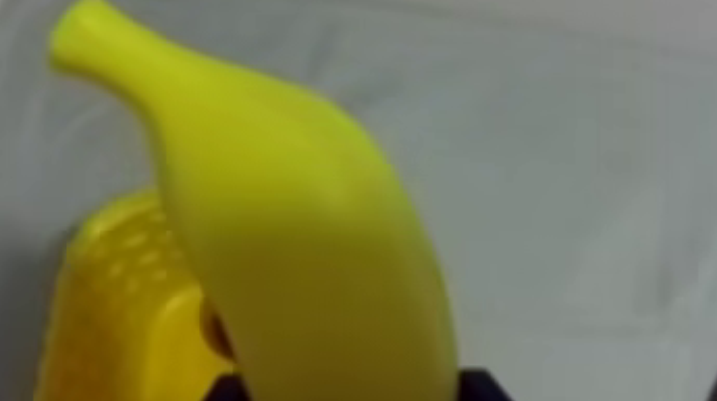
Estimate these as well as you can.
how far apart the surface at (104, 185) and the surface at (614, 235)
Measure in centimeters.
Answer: 34.6 cm.
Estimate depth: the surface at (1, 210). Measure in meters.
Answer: 0.519 m.
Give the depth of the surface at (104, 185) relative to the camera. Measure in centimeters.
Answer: 52.9 cm.
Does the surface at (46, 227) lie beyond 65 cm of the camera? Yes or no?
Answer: No.
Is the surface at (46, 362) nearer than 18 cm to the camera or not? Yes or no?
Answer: No.
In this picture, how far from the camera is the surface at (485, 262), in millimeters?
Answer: 516 mm.
